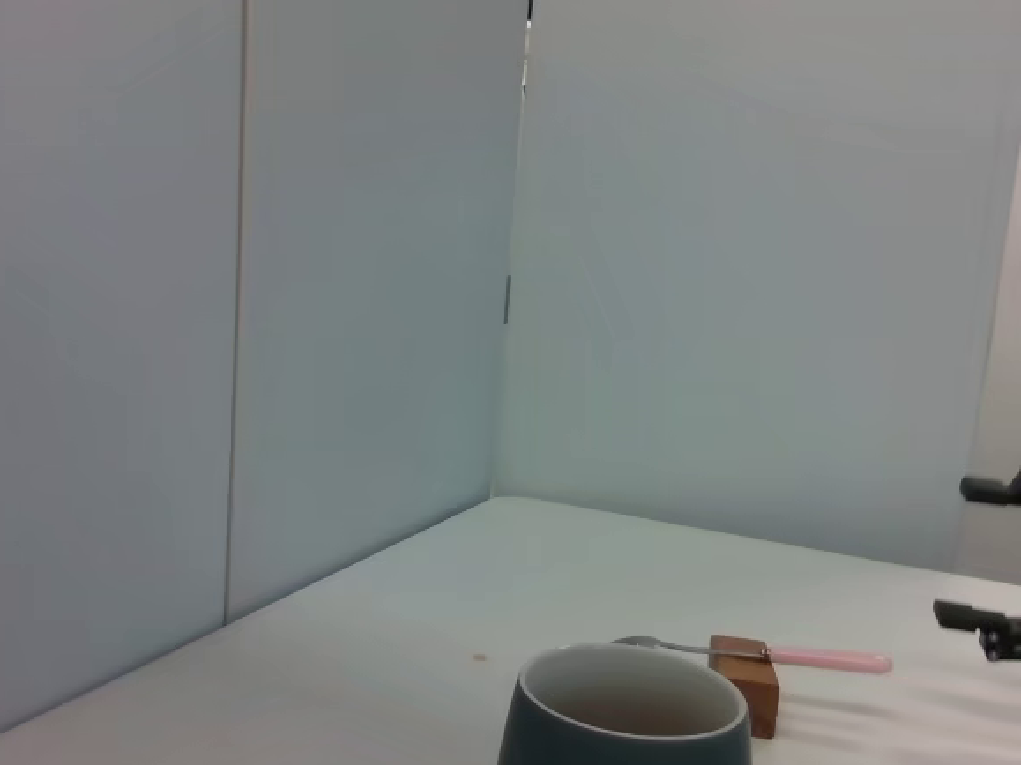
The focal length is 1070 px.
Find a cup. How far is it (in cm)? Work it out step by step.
Location: (626, 739)
Edges: (501, 744), (750, 744)
Span in pixels = 750 - 501 = 249 px
Physical span ≈ 8.4 cm
Distance from the camera = focal length · physical span / span in pixels = 1070 · 8.4 / 249 = 36.1 cm
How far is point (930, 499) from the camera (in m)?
0.890
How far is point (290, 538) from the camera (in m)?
0.706
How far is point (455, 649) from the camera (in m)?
0.641
